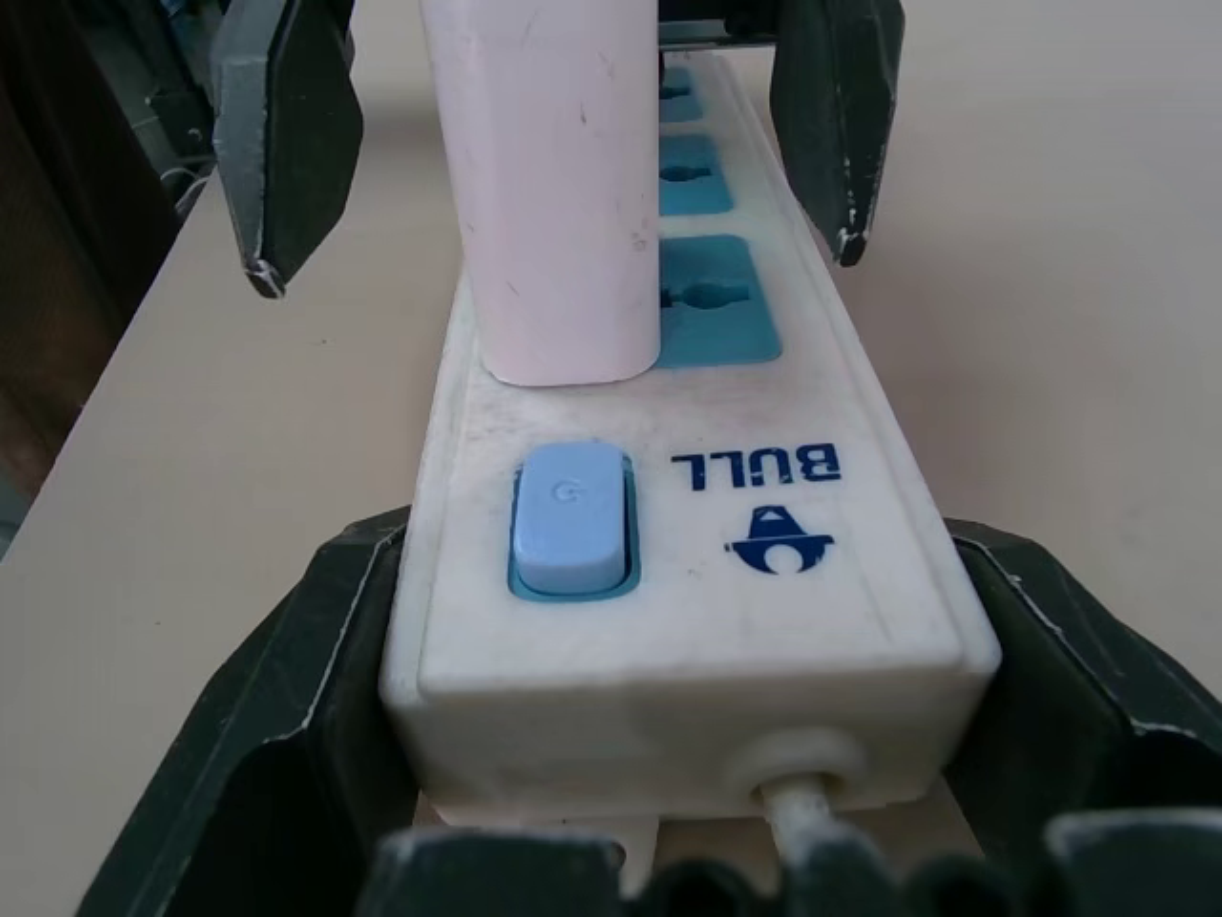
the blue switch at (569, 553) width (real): 0.01 metres
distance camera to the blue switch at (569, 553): 0.07 metres
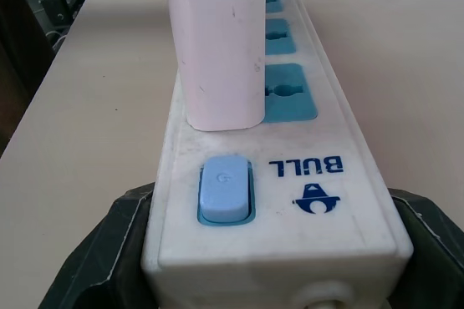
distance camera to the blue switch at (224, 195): 0.07 metres
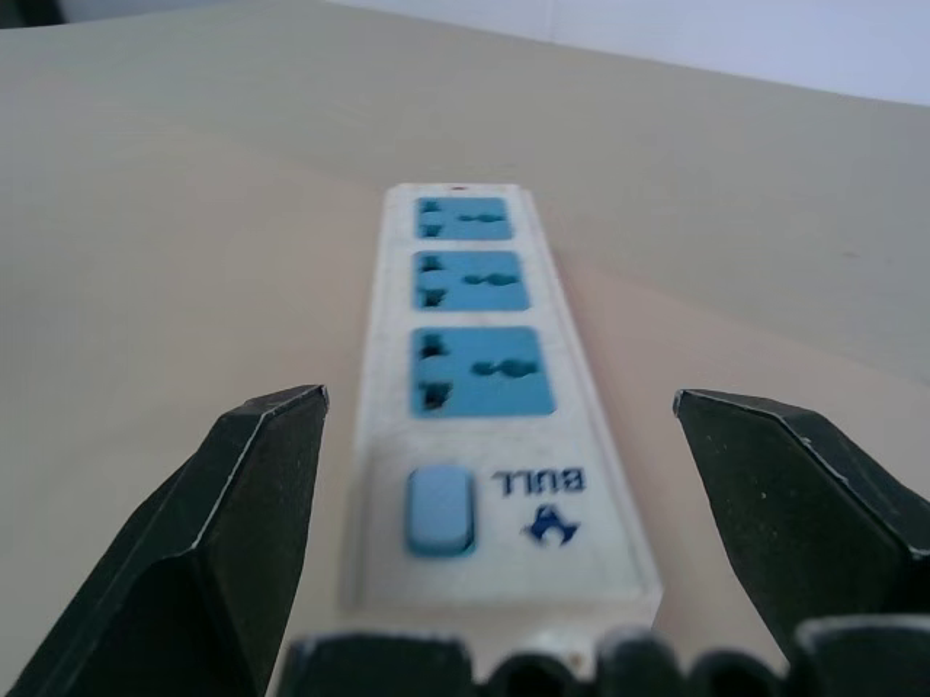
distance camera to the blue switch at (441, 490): 0.12 metres
